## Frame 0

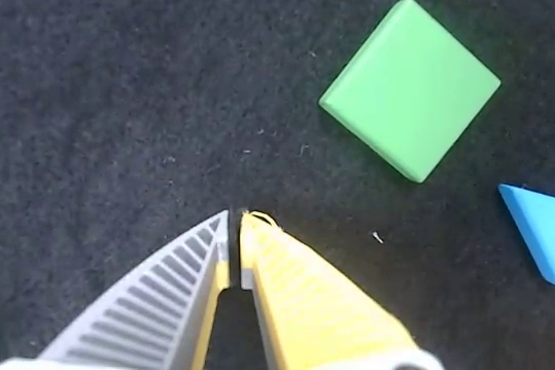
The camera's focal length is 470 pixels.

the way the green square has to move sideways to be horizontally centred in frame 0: left.
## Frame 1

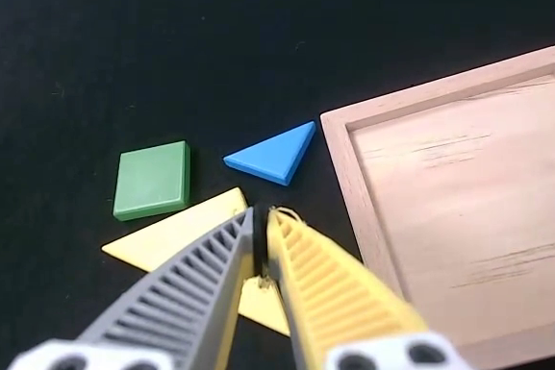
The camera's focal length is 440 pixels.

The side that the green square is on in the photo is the left.
